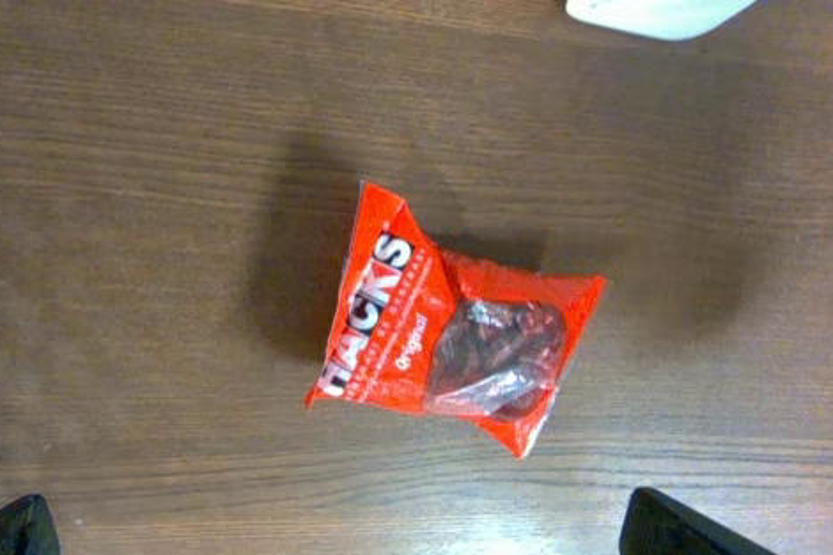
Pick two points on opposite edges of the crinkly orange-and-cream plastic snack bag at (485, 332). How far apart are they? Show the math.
Actual size ≈ 13.3 cm
Edge pixels: (339, 294), (571, 355)
Size in the image = √((571 - 339)² + (355 - 294)²) = 240 px
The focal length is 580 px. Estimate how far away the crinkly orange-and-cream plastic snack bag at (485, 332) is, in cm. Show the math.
Depth = focal length · actual size / size in the image = 580 · 13.3 / 240 = 32.1 cm
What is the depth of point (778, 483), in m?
0.398
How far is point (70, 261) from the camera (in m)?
0.298
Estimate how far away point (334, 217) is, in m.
0.320
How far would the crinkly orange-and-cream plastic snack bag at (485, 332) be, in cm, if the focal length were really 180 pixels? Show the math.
Depth = focal length · actual size / size in the image = 180 · 13.3 / 240 = 10.0 cm
